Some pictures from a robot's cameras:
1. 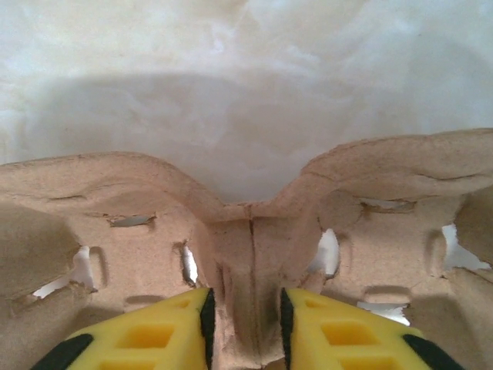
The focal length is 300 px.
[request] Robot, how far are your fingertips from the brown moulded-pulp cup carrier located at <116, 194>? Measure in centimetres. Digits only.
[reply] 5.3
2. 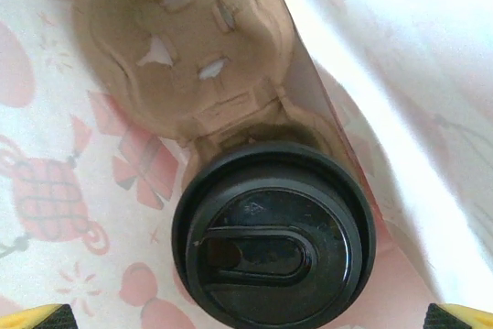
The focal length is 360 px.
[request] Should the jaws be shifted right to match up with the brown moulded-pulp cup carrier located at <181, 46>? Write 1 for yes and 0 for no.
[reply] 0
